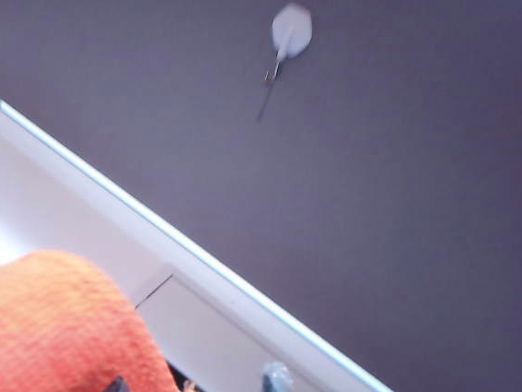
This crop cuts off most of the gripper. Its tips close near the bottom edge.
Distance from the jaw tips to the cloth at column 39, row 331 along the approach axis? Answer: 2.4 centimeters
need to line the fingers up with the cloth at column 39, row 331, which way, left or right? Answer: left
